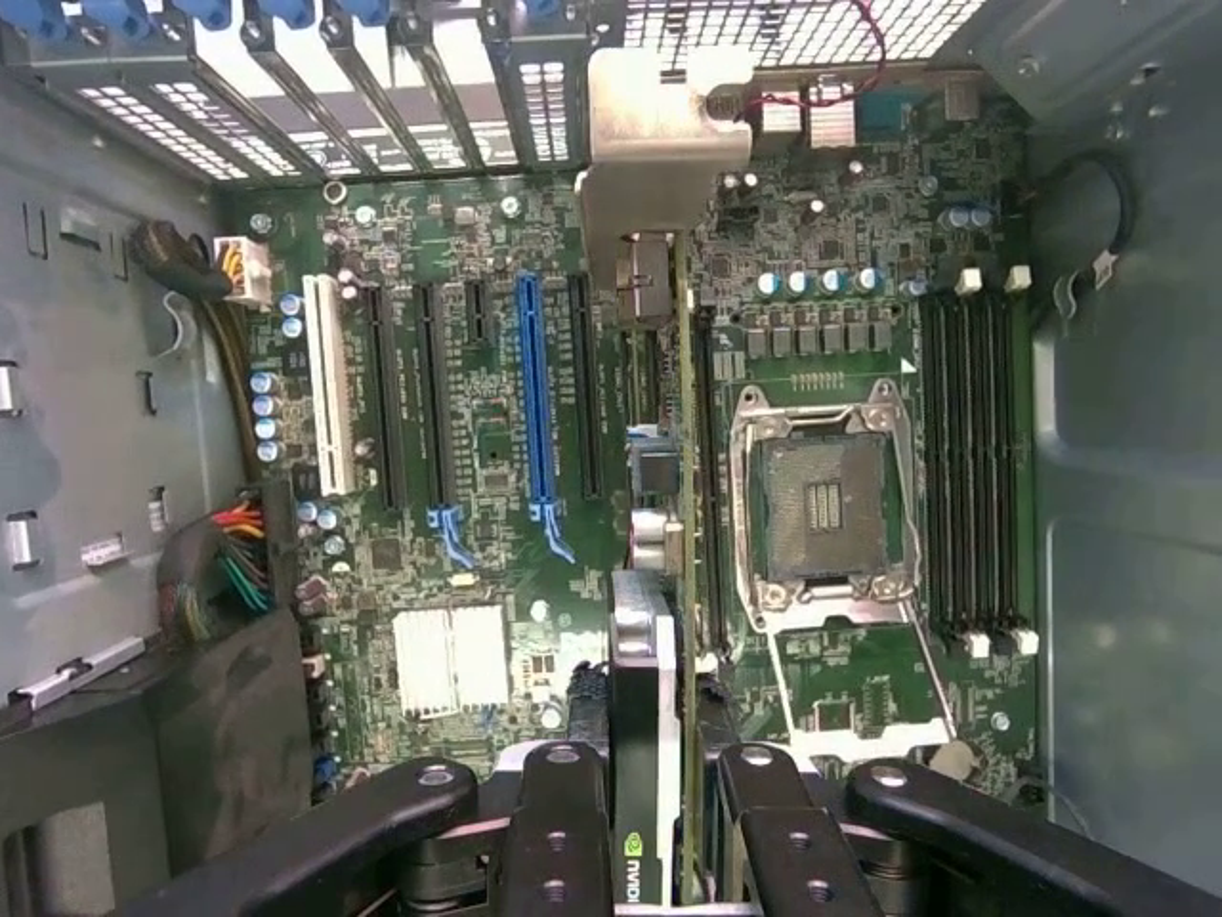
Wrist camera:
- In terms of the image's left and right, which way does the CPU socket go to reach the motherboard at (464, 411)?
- left
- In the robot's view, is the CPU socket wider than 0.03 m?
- yes
